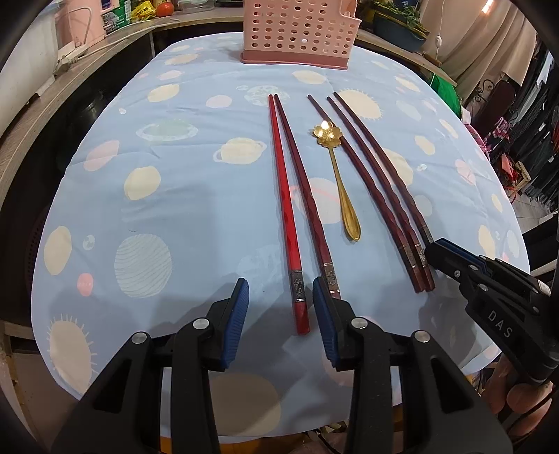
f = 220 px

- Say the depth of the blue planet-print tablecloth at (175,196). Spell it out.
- Fifteen centimetres.
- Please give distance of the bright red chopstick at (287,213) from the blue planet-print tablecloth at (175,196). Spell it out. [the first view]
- Eight centimetres.
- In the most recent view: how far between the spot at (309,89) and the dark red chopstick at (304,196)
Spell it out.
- Seventeen centimetres.
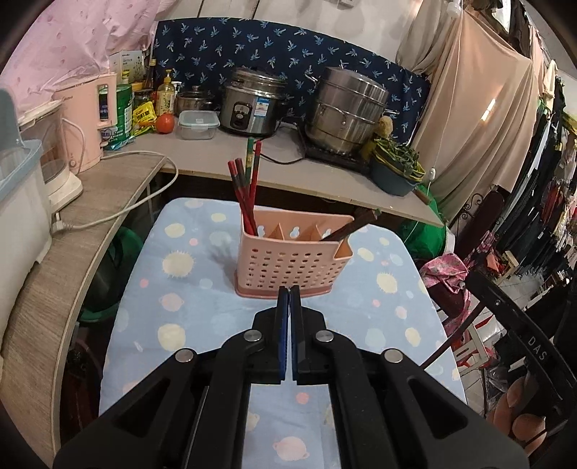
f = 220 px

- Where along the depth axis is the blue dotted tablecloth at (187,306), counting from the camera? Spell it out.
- Thirty-two centimetres.
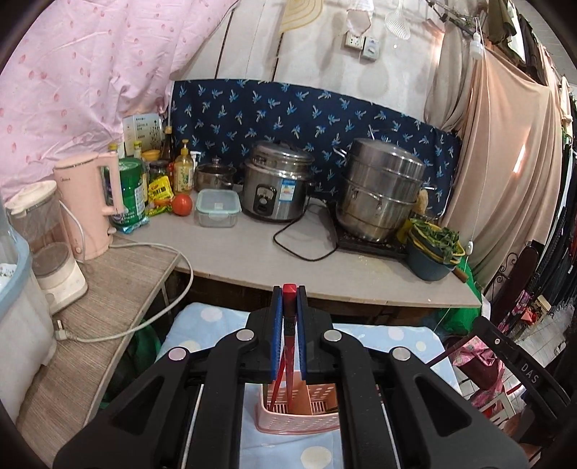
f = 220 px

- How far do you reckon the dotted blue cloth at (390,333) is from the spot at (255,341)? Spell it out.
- Fifty-two centimetres.
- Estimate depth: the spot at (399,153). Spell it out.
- Fifty-seven centimetres.
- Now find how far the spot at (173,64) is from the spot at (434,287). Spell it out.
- One hundred thirty-four centimetres.
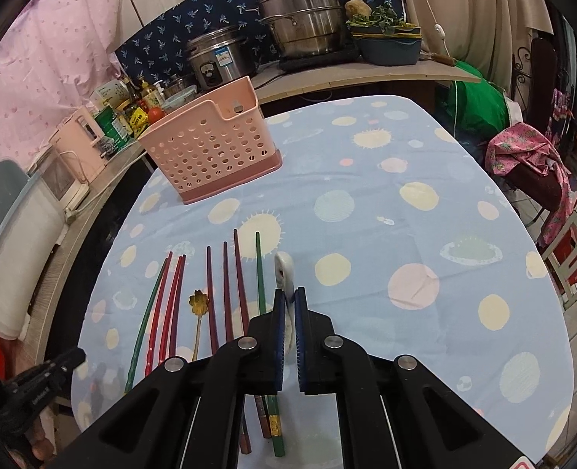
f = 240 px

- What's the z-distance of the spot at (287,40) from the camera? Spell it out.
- Fifty-eight centimetres.
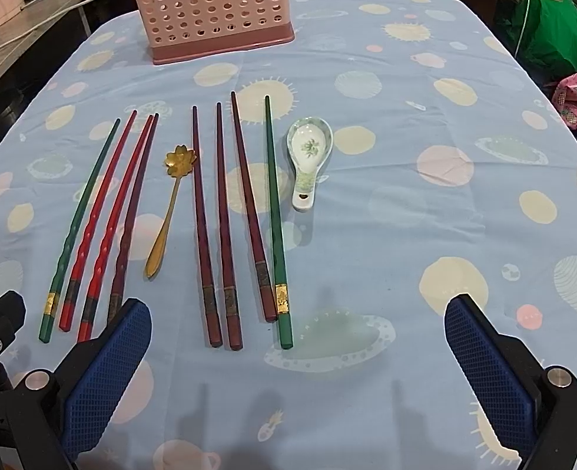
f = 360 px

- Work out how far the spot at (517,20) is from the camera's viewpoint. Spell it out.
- Seventy centimetres.
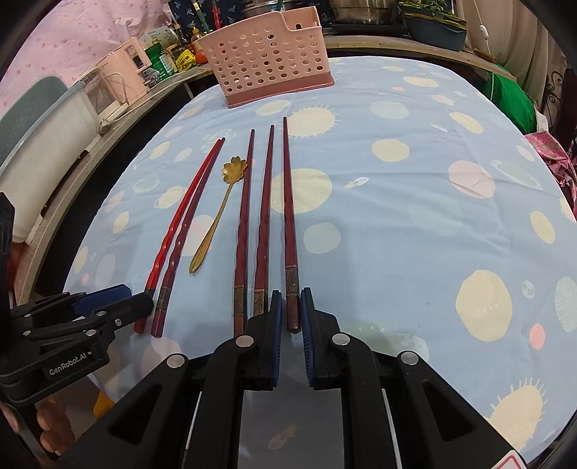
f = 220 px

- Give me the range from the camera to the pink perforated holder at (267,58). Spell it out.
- Twenty-four centimetres.
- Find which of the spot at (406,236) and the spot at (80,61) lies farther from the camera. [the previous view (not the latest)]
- The spot at (80,61).
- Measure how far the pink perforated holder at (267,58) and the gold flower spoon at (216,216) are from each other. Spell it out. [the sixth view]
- Twenty-six centimetres.
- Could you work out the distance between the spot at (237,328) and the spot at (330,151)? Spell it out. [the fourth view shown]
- Twenty-eight centimetres.
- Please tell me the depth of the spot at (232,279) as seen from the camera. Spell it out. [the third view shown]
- Fifty-one centimetres.
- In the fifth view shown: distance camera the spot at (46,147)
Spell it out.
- Thirty-four centimetres.
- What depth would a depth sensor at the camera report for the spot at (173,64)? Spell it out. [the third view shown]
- Sixty-four centimetres.
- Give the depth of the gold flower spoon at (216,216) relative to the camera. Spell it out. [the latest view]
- Eighteen centimetres.
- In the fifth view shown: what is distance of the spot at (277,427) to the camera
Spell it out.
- Eighteen centimetres.
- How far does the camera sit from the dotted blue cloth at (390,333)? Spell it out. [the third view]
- Forty-seven centimetres.
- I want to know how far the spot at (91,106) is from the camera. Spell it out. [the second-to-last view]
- Thirty-seven centimetres.
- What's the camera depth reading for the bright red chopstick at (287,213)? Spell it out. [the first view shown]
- Fifteen centimetres.
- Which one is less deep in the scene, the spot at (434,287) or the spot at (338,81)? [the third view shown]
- The spot at (434,287).
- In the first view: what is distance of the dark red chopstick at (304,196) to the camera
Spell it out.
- Sixteen centimetres.
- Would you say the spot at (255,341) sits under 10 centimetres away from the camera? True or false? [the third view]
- True.
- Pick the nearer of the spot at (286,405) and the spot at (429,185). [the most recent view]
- The spot at (286,405).
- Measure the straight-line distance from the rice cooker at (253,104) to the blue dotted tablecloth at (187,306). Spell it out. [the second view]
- Sixty-nine centimetres.
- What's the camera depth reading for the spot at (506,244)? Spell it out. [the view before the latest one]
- Twenty-two centimetres.
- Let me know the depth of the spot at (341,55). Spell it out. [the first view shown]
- Twenty-six centimetres.
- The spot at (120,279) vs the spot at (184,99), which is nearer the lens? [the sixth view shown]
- The spot at (120,279).
